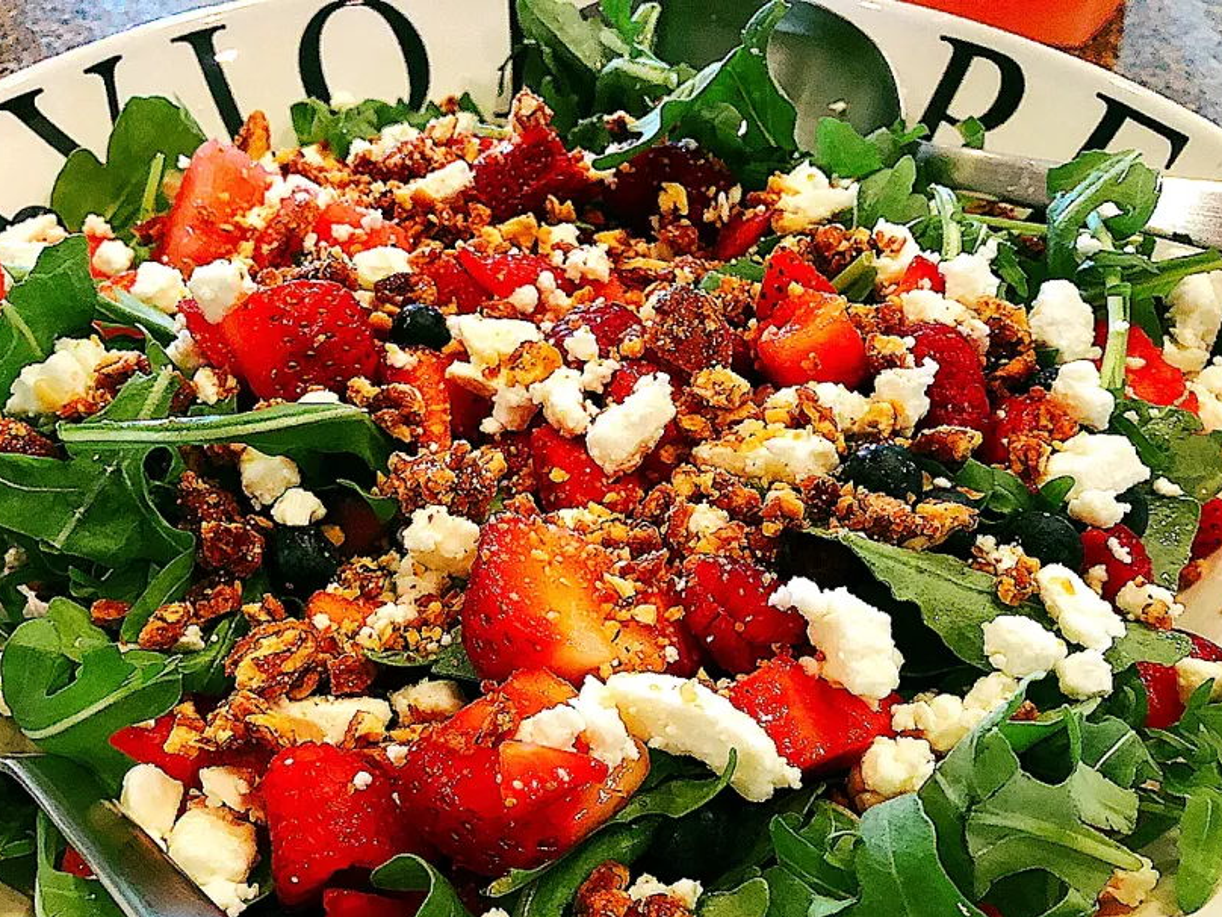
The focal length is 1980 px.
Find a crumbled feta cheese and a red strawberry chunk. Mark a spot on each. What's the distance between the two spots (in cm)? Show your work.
Crumbled feta cheese: at (699, 728), depth: about 29.4 cm
Red strawberry chunk: at (328, 817), depth: about 30.1 cm
Offset in the image plane: about 5.8 cm
Depth offset = 30.1 - 29.4 = 0.7 cm
Distance = sqrt(offset in the image plane^2 + depth offset^2) = sqrt(5.8^2 + 0.7^2) = 5.8 cm
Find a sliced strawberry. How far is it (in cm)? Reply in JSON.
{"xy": [510, 783], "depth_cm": 28.6}
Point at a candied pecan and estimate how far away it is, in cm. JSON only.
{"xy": [446, 478], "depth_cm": 33.2}
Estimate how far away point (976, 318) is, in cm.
35.7
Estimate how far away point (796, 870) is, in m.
0.291
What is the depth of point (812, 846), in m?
0.292
